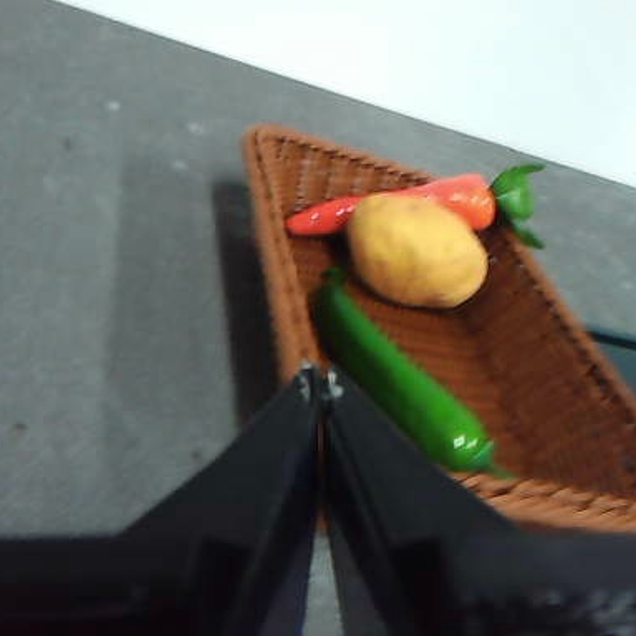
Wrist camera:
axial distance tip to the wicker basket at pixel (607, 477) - 193 mm
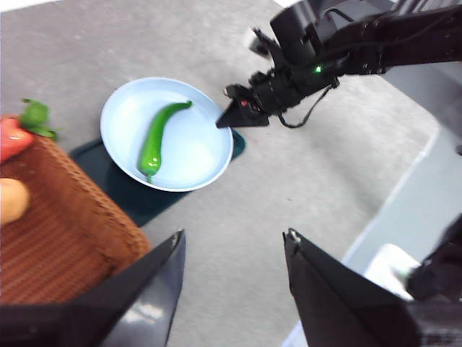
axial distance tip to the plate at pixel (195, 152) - 426 mm
